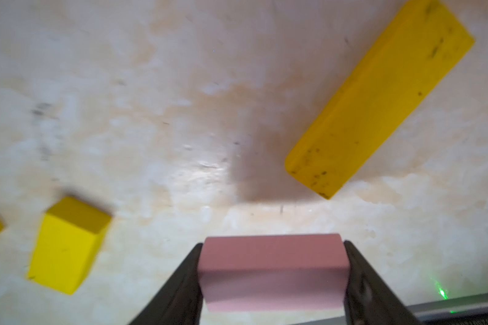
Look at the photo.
> What length does the small pink block seen at (258, 273) have in mm? Tell me briefly.
Probably 59 mm.
> Distance from the yellow bar seen at (423, 42) to the small pink block seen at (258, 273) in mm? Tell me briefly.
About 111 mm.
